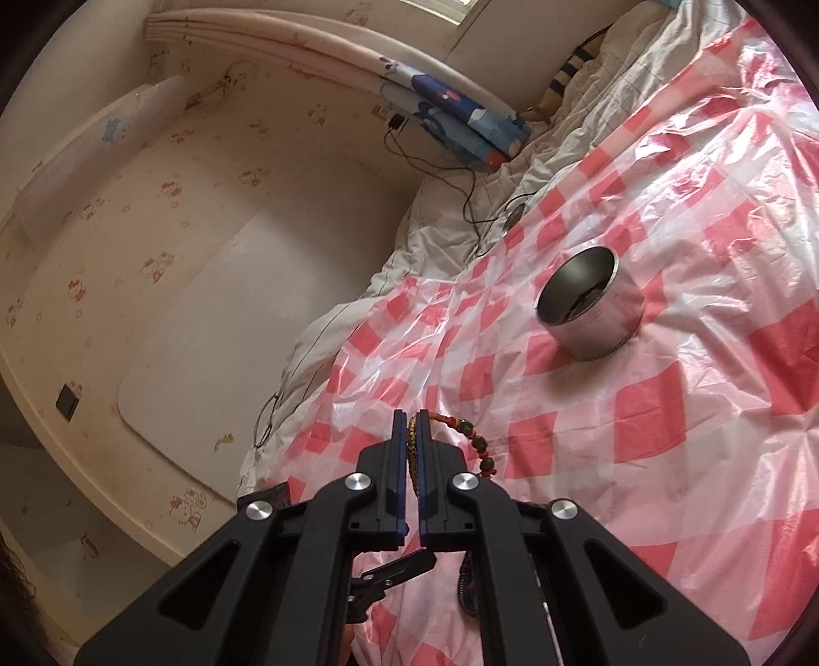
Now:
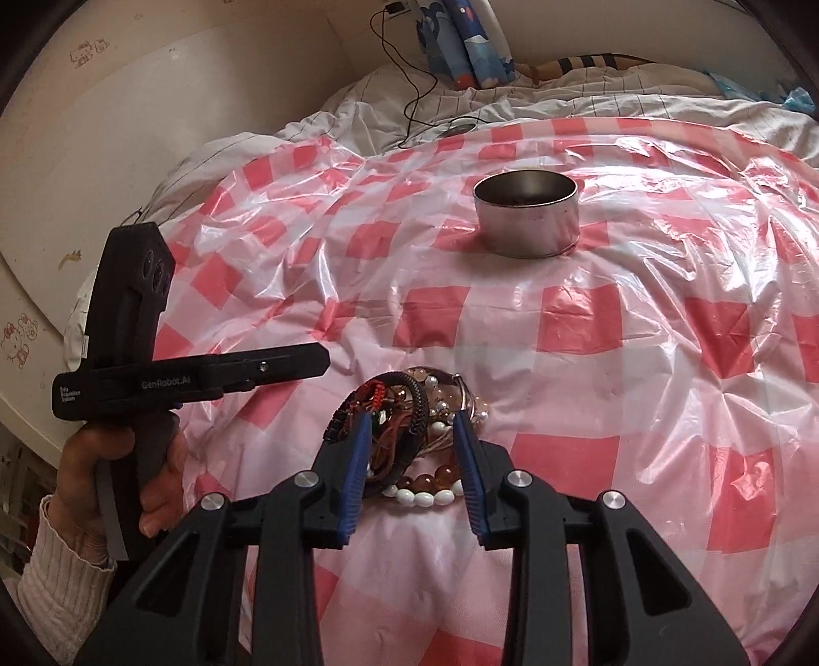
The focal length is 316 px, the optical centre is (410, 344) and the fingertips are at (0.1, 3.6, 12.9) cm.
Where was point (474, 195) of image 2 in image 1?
[539, 314]
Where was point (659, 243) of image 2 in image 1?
[710, 276]
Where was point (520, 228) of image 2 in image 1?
[585, 333]
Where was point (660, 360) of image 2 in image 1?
[722, 443]
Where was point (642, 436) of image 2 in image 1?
[696, 540]
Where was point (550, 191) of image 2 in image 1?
[601, 270]
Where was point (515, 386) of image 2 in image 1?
[600, 503]
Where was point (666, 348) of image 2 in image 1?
[728, 425]
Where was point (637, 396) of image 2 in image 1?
[699, 493]
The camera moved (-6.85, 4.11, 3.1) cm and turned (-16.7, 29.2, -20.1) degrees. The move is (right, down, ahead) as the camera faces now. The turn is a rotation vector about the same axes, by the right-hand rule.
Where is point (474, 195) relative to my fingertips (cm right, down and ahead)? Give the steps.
Same point in image 1: (539, 314)
Lens distortion: small
Without the rotation = (539, 314) rotated by (16.7, -29.2, 20.1) degrees = (394, 240)
Parallax in x = 394 − 474 = -80 px
Pixels from centre = 394 − 410 = -16 px
Depth = (focal length × move right − pixels from centre × move ahead) / parallax = (316 × (-6.85) − (-16) × 3.1) / (-80) = (-2164.6 − (-49.6)) / (-80) = -2115 / (-80) = 26.4 cm
Right of the camera ≈ 5.9 cm
Down from the camera ≈ -13.7 cm
Offset = (right, down, depth) − fingertips = (5.9, -13.7, 26.4) − (0.1, 3.6, 12.9) = (5.8, -17.3, 13.5) cm
Between the fingers? no
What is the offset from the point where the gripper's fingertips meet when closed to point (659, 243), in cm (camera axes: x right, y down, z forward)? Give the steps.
Same point in image 1: (710, 276)
Lens distortion: significant, but it mostly cancels in the depth
Without the rotation = (710, 276) rotated by (16.7, -29.2, 20.1) degrees = (517, 268)
Parallax in x = 517 − 659 = -142 px
Pixels from centre = 517 − 410 = 107 px
Depth = (focal length × move right − pixels from centre × move ahead) / parallax = (316 × (-6.85) − 107 × 3.1) / (-142) = (-2164.6 − 331.7) / (-142) = -2496.3 / (-142) = 17.6 cm
Right of the camera ≈ 18.9 cm
Down from the camera ≈ -7.7 cm
Offset = (right, down, depth) − fingertips = (18.9, -7.7, 17.6) − (0.1, 3.6, 12.9) = (18.8, -11.3, 4.7) cm
Between the fingers? no
